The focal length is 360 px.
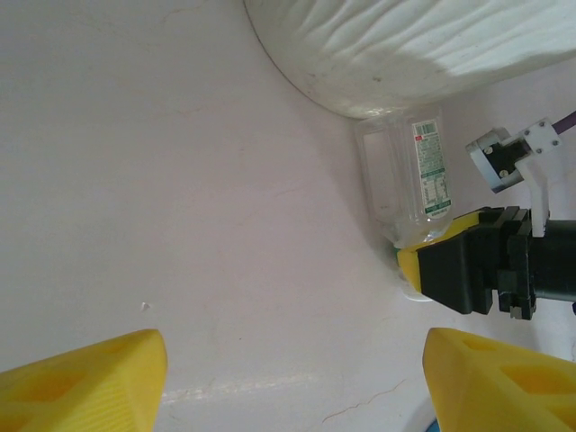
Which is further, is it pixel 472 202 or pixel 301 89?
pixel 472 202

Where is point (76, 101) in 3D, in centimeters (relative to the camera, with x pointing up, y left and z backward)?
(7.2, 13.3, -22.1)

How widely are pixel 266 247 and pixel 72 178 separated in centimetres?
13.9

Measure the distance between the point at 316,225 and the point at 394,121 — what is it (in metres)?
0.102

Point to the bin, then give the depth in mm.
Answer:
(404, 54), 207 mm

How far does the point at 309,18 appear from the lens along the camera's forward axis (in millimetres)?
225

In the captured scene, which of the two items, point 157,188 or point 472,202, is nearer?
point 157,188

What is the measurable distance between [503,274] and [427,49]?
0.503 ft

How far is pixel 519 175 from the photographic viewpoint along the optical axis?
23.5 centimetres

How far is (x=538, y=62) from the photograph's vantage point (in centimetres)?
19.6

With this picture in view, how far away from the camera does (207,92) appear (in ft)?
0.851

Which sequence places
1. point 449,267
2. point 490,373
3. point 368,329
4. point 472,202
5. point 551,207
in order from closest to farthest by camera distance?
point 490,373
point 449,267
point 368,329
point 472,202
point 551,207

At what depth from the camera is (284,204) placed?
0.931 ft

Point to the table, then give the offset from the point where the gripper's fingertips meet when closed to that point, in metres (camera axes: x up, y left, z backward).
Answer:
[181, 180], offset (0.059, 0.077, -0.154)

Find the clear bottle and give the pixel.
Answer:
(410, 180)

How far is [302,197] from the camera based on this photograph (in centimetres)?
29.2

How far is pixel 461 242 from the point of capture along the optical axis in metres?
0.244

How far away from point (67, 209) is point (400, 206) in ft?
0.763

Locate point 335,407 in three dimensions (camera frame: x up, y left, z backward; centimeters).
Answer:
(-16.1, -3.9, -29.6)

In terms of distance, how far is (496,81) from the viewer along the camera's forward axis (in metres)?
0.227
